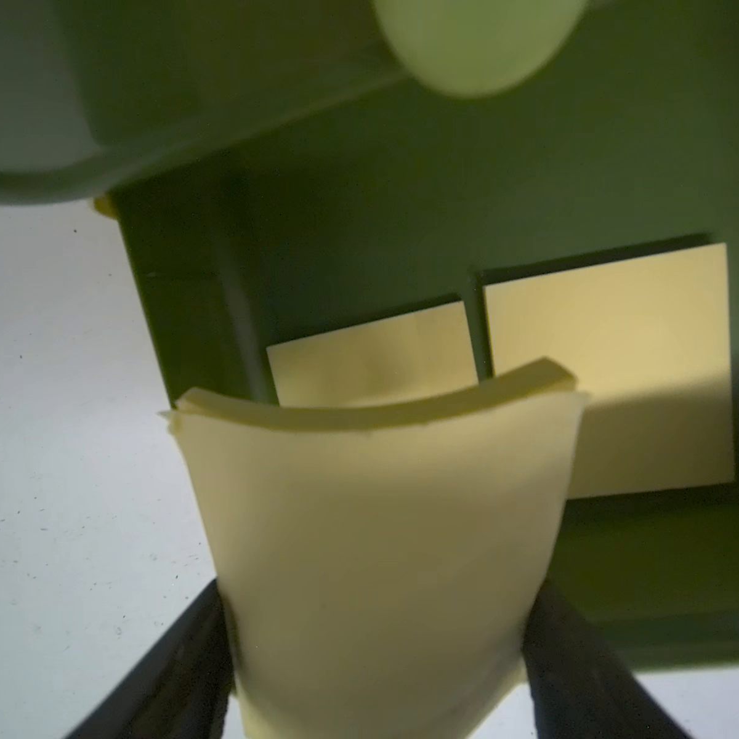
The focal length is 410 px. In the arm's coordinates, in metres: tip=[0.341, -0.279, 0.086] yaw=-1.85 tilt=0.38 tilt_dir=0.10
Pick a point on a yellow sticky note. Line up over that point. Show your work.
Yellow sticky note: pixel (629, 321)
Where the gripper would land: (418, 474)
Offset right in the picture ≈ 0.076 m
Offset up in the picture ≈ 0.058 m
Picture right, in the arm's axes = (cos(yaw), sin(yaw)) = (cos(-1.85), sin(-1.85)) = (-0.276, -0.961)
Picture up, in the arm's axes = (-sin(yaw), cos(yaw)) = (0.961, -0.276)
Move = offset right × picture right + offset up × picture up = 0.076 × (-0.276, -0.961) + 0.058 × (0.961, -0.276) = (0.035, -0.089) m
Goal = tip + move = (0.341, -0.279) + (0.035, -0.089) = (0.376, -0.368) m
Distance to move = √(0.035² + (-0.089)²) = 0.096 m
Lined up already (within 0.02 m)? 0.096 ≥ 0.02, so no
